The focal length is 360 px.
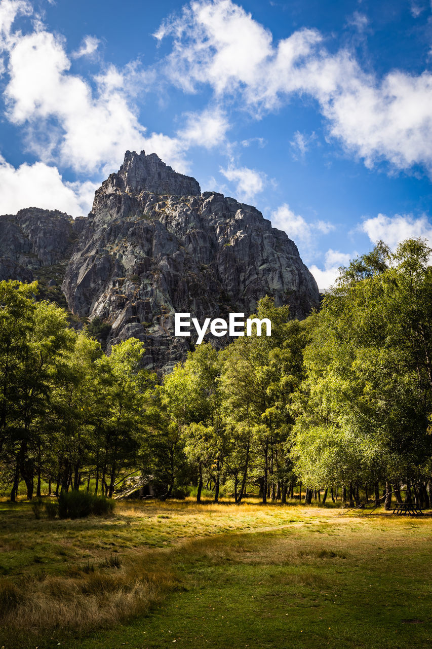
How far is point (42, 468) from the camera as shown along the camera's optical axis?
91.6ft

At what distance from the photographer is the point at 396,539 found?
15.4 meters

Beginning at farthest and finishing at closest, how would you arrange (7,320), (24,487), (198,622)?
(24,487)
(7,320)
(198,622)

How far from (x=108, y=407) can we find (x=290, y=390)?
1818 cm

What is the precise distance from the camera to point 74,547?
42.5ft

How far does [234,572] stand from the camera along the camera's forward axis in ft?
34.2

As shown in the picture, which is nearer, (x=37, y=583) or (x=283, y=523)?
(x=37, y=583)

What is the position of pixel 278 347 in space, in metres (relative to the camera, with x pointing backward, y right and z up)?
(-40.84, 7.20, -2.58)

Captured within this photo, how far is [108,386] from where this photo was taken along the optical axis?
3491cm

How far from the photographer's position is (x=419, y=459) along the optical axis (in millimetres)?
19969

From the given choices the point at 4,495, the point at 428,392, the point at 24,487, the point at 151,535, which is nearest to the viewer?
the point at 151,535

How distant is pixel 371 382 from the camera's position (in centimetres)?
2144

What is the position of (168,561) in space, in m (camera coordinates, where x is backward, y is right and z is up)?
(-11.62, -1.55, -7.73)

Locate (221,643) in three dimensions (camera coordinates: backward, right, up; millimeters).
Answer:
(-5656, 80, -5063)

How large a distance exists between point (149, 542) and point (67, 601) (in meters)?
8.33

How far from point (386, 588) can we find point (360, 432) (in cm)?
1354

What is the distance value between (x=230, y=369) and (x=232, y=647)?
109 feet

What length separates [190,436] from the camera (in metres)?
32.8

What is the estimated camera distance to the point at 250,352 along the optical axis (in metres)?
40.8

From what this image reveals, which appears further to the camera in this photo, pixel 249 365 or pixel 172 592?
pixel 249 365

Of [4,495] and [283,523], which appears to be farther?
[4,495]

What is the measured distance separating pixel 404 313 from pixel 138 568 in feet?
59.7

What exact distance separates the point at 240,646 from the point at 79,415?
26282 millimetres
